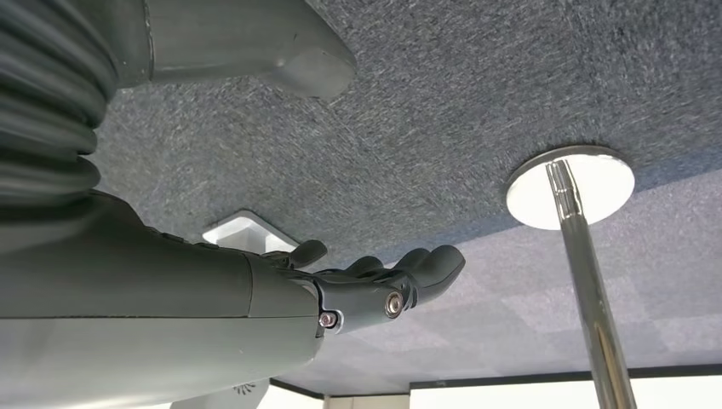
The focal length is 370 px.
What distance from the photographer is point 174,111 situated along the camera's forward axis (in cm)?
94.2

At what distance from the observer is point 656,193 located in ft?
3.340

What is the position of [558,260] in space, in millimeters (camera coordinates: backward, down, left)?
(-1334, 186, -725)

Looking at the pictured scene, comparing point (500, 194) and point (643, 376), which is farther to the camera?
point (643, 376)

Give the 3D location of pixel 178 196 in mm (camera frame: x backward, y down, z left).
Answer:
(-1242, -44, 618)

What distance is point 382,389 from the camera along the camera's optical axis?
3177mm

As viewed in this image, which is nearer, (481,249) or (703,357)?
(481,249)

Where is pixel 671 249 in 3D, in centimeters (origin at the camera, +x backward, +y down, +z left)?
(-121.3, 13.3, -104.1)

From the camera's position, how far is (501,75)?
0.783 metres

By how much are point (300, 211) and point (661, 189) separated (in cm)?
106.1

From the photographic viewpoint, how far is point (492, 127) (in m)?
0.892

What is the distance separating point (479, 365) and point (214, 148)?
2.166m

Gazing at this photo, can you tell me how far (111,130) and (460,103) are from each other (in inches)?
37.24

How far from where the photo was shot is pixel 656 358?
2.012 metres

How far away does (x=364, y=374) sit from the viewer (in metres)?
2.821

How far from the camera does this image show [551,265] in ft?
4.476

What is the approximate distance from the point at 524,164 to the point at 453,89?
31.0 cm

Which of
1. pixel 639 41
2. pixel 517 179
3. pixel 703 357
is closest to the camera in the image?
pixel 639 41

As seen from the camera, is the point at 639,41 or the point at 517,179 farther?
the point at 517,179

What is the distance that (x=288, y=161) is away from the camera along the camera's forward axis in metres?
1.052

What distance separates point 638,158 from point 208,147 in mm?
1147

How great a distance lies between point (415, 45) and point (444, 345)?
1828 millimetres

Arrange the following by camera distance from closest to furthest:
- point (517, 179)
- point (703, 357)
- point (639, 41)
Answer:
point (639, 41) → point (517, 179) → point (703, 357)
